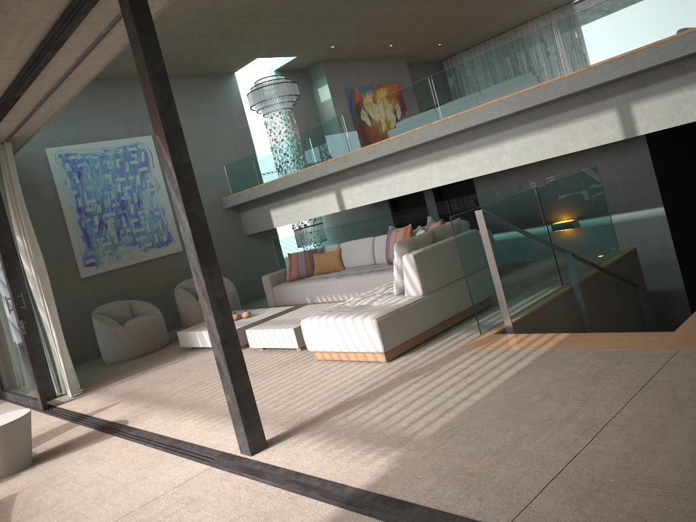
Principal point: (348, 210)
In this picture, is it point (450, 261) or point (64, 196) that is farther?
point (64, 196)

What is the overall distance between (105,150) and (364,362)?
6.67 m

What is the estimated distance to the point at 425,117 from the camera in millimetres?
7521

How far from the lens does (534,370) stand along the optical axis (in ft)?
12.2

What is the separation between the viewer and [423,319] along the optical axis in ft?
16.4

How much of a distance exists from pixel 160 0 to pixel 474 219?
2917 mm

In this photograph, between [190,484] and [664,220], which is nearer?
[190,484]

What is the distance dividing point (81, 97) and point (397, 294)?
690 cm

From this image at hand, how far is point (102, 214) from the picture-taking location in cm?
953

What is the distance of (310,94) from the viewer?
1283 centimetres

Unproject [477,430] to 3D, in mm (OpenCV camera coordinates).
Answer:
(664, 1128, 3079)

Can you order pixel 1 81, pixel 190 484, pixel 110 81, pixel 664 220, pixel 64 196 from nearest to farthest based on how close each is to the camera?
pixel 190 484 < pixel 1 81 < pixel 664 220 < pixel 64 196 < pixel 110 81

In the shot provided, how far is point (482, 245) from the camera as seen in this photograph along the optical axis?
5034 millimetres

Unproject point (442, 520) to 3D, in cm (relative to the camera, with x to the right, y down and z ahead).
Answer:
(37, 121, 235)

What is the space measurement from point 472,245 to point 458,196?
489 cm

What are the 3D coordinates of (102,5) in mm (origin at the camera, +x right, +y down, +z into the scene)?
(-1592, -1335, 3903)

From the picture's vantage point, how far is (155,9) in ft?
13.8

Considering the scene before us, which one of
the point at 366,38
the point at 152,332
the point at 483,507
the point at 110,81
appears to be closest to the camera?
the point at 483,507

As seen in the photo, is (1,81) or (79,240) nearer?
(1,81)

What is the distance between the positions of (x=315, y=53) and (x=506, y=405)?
9.57 metres

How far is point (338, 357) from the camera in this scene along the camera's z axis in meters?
5.14

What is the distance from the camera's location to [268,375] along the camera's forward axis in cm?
532

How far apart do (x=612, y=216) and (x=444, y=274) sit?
3.71 m
